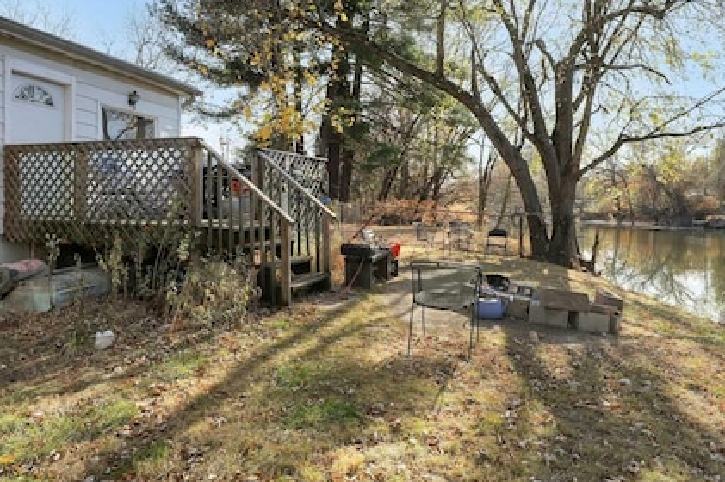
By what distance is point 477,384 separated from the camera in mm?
4219

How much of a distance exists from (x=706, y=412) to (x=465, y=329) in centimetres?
248

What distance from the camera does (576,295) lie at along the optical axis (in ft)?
19.8

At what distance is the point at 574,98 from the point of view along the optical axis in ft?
37.3

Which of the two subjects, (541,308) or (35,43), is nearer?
(541,308)

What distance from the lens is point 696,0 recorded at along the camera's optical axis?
9583mm

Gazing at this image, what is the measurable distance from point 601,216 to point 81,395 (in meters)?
45.3

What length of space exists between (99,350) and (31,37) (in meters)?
4.70

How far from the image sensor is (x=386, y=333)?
5.44m

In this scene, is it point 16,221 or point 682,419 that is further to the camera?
point 16,221

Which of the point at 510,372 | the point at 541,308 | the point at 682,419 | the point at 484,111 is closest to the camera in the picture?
the point at 682,419

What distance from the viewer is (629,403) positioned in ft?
12.9

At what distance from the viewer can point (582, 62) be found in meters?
10.0

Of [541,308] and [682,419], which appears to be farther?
[541,308]

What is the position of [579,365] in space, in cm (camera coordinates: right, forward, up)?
(205, 475, -118)

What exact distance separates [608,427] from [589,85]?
8.84 meters

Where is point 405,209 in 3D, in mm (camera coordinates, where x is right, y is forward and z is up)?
(1774, 20671, 1274)

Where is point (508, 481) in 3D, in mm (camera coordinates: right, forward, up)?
(825, 2871, -1343)

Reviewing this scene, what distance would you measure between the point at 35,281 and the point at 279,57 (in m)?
5.03

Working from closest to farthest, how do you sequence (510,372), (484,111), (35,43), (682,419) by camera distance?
(682,419) < (510,372) < (35,43) < (484,111)

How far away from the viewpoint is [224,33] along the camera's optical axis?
28.5ft

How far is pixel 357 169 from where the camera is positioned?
19.2 m

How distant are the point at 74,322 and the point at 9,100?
3.53 metres
